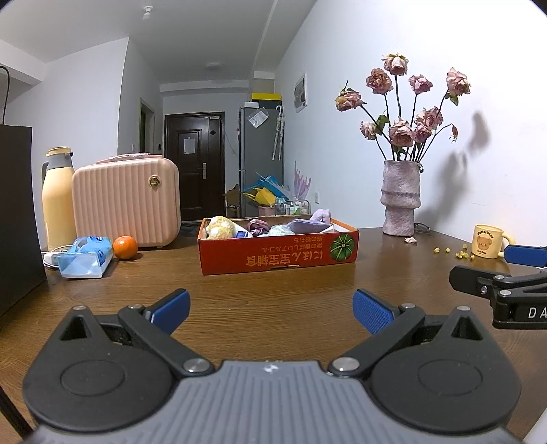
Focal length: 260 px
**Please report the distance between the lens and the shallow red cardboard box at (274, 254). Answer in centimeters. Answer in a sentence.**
The shallow red cardboard box at (274, 254) has a depth from the camera of 48.9 cm.

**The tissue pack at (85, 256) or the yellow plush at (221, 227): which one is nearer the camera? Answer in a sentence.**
In this photo, of the tissue pack at (85, 256) and the yellow plush at (221, 227), the one closer to the camera is the tissue pack.

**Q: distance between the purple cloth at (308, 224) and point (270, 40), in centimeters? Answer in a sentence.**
The direct distance between the purple cloth at (308, 224) and point (270, 40) works out to 302.5 cm.

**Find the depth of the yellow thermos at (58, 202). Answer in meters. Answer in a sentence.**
Looking through the camera, the yellow thermos at (58, 202) is about 0.537 m away.

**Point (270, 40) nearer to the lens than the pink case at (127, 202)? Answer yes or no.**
no

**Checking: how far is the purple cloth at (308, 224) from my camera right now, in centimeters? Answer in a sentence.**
The purple cloth at (308, 224) sits 54.2 cm from the camera.

